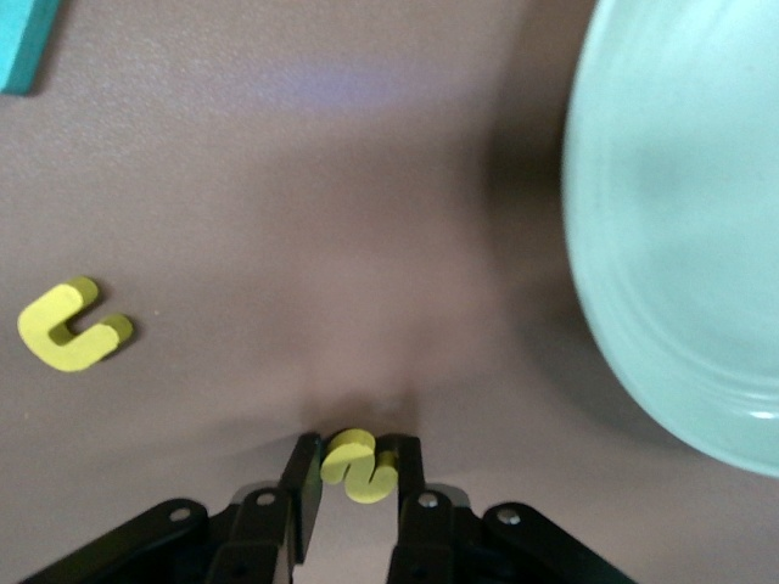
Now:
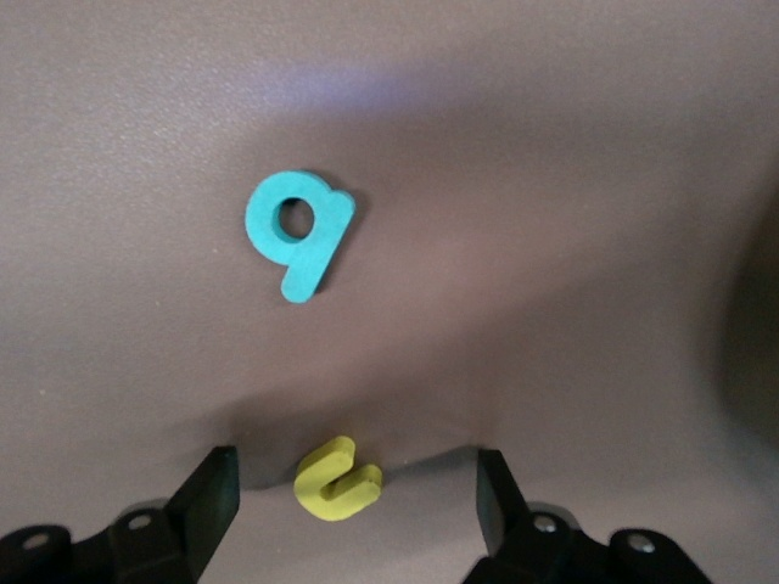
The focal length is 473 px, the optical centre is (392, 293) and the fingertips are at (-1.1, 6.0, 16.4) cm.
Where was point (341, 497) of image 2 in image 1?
[75, 342]
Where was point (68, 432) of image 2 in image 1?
out of view
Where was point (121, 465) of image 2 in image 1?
out of view
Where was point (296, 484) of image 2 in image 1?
[20, 323]
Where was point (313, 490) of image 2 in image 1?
[40, 331]
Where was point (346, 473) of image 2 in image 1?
[78, 314]
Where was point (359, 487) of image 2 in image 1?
[94, 331]
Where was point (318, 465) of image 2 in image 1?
[43, 300]
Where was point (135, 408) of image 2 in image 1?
out of view
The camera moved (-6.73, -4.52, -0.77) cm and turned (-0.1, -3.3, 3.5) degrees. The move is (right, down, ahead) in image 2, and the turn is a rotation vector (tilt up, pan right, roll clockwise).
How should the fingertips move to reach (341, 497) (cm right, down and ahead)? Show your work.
Same point in image 1: (75, 342)
Lens distortion: small
With the camera's turn undone = (75, 342) rotated by (0.1, 3.3, -3.5) degrees = (116, 357)
Shift in x = 116 - 341 = -225 px
Pixels from centre = 116 - 392 = -276 px
Depth = (focal length * move right - pixels from centre * move ahead) / shift = (473 * (-6.73) - (-276) * (-0.77)) / (-225) = (-3183.29 - 212.52) / (-225) = -3395.81 / (-225) = 15.1 cm
Right of the camera = (x - centre x) * depth / focal length = (341 - 392) * 15.1 / 473 = -1.6 cm
Down from the camera = (y - centre y) * depth / focal length = (497 - 293) * 15.1 / 473 = 6.5 cm
Offset = (right, down, depth) - fingertips = (-1.6, 6.5, 15.1) - (-1.1, 6.0, 16.4) = (-0.5, 0.5, -1.3) cm
Would closing now pinch that exact spot? yes
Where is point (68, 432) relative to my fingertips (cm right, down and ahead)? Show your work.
Same point in image 1: out of view, so can't triangulate
Depth by eye ~ 14.8 cm
Right of the camera ~ -10.3 cm
Down from the camera ~ 4.4 cm
Offset = (right, down, depth) - fingertips = (-10.3, 4.4, 14.8) - (-1.1, 6.0, 16.4) = (-9.2, -1.6, -1.6) cm
Would closing now pinch that exact spot? no
